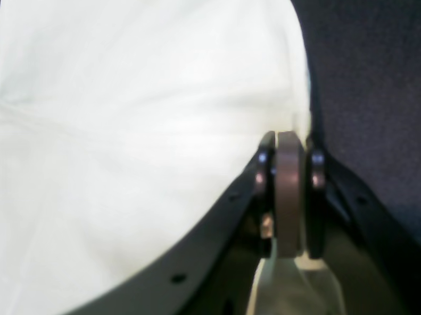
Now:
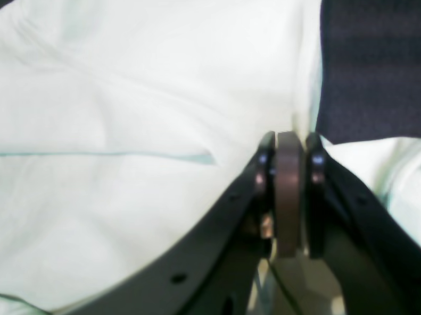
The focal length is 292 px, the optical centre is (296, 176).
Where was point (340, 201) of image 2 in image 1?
on the gripper
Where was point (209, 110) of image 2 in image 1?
out of view
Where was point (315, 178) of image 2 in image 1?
on the gripper
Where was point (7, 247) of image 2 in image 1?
out of view
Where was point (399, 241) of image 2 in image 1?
on the gripper
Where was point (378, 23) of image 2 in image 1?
hidden
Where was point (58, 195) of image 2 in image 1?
out of view
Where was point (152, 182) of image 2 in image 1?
out of view
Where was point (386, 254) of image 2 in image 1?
on the gripper
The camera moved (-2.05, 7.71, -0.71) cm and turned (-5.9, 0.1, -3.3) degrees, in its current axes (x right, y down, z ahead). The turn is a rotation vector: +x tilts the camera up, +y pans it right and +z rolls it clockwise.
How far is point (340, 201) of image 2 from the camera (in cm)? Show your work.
Match in image 1: it moves with the camera, so can't triangulate
Depth: about 8.4 cm
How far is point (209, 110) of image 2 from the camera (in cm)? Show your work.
Match in image 1: out of view, so can't triangulate
Depth: about 13.9 cm
